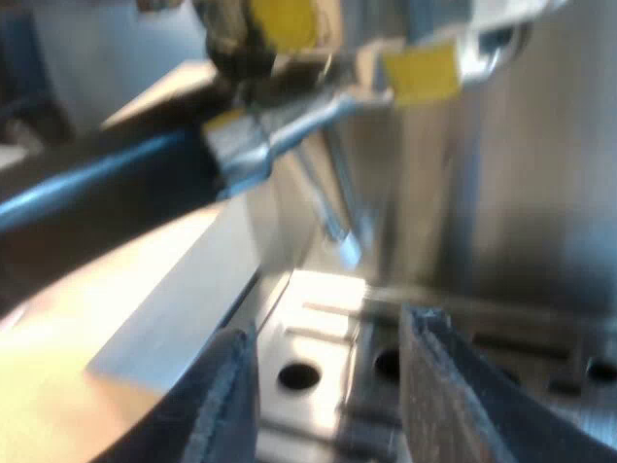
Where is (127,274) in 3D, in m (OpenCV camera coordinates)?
(-0.129, 0.031, 0.427)

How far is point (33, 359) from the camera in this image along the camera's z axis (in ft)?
1.222

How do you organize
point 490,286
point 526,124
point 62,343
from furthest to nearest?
point 62,343 → point 490,286 → point 526,124

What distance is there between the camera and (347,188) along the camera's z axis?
24.9cm

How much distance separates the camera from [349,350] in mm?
247

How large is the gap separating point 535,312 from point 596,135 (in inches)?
3.19

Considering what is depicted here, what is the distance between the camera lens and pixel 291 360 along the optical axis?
25.0 centimetres

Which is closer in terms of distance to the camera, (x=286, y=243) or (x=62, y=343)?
(x=286, y=243)

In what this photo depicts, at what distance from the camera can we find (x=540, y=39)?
0.184 metres

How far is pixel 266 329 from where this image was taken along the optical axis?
269mm

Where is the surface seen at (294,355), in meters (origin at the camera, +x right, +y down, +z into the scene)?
(-0.006, 0.053, 0.252)

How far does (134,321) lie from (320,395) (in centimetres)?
11.3

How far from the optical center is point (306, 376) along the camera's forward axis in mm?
241

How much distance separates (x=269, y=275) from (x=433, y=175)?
11.3 centimetres

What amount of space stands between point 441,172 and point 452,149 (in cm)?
1.1

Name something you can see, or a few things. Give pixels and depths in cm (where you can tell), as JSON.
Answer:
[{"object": "drip tray", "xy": [319, 320], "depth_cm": 26.6}, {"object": "thin metal tube", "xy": [333, 218], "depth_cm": 25.3}, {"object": "metal holder", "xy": [245, 145]}, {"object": "steel back wall", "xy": [523, 194], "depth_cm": 21.6}]

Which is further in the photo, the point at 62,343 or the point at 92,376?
the point at 62,343

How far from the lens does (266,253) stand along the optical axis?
0.302m
